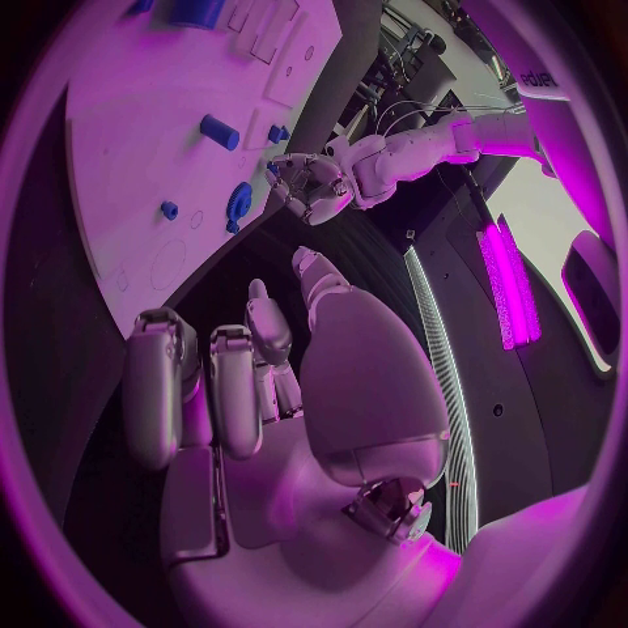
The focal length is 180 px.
Operator: the depth at the spot at pixel (404, 242)?
1: 3.015 m
2: 1.790 m
Robot: 1
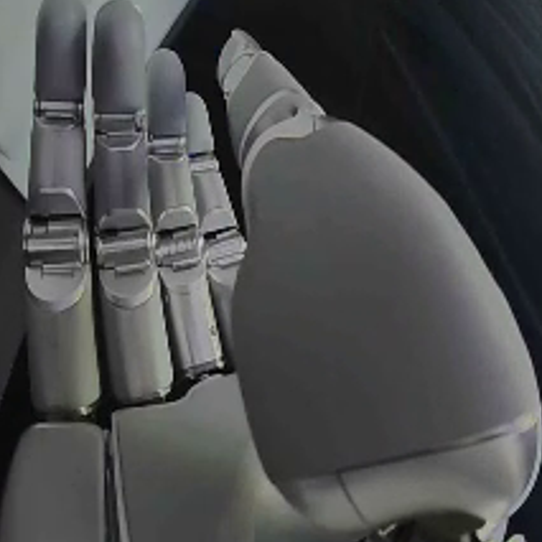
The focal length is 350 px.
Operator: the depth at the spot at pixel (535, 11)?
1: 5.180 m
2: 2.878 m
3: 1.599 m
4: 0.888 m
Robot: 3
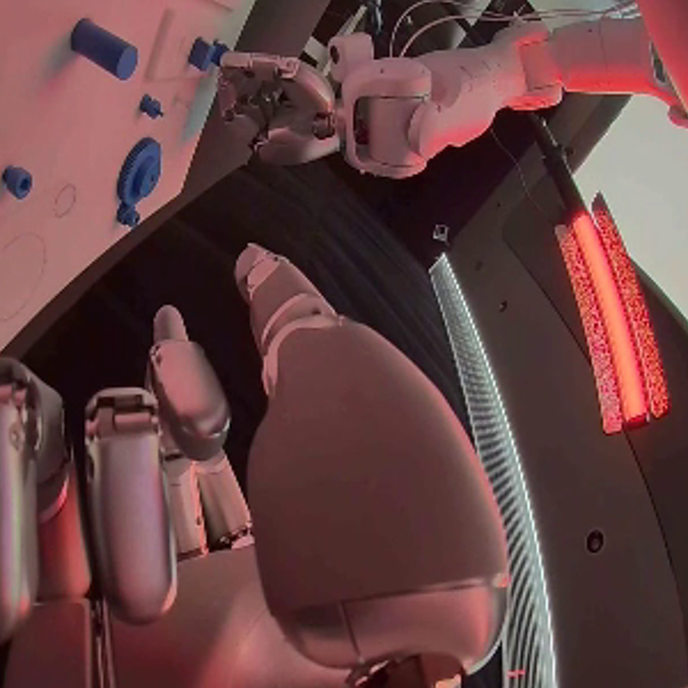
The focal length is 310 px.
Operator: the depth at the spot at pixel (409, 301)?
1: 2.386 m
2: 1.463 m
Robot: 1
